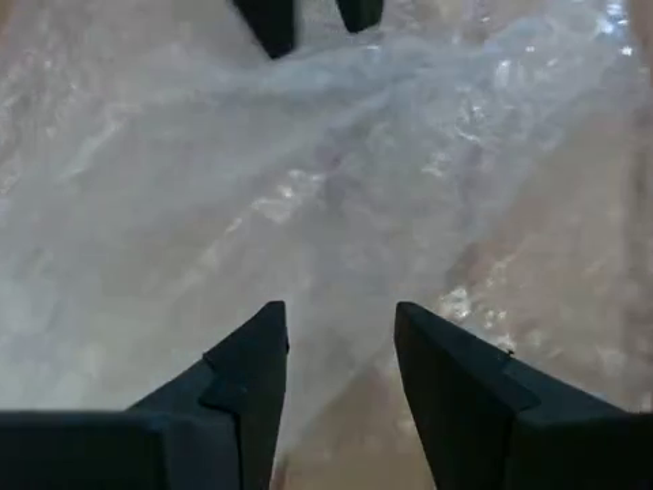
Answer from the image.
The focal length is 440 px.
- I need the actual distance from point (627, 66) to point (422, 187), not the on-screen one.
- 7.1 centimeters.
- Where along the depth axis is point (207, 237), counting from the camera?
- 16.2 centimeters.
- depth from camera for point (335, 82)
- 16.6 centimeters.
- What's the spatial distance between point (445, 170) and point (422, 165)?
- 0.8 centimeters.
